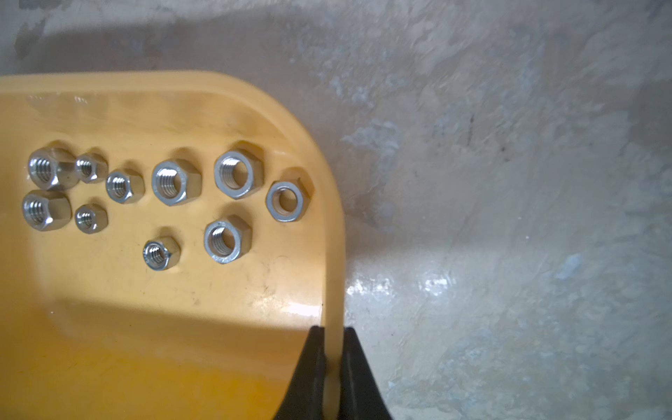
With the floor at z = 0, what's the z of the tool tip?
I'd estimate 2.3 inches.
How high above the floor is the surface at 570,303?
Its height is 0.0 inches.
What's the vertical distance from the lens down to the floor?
It's 5.6 inches up.
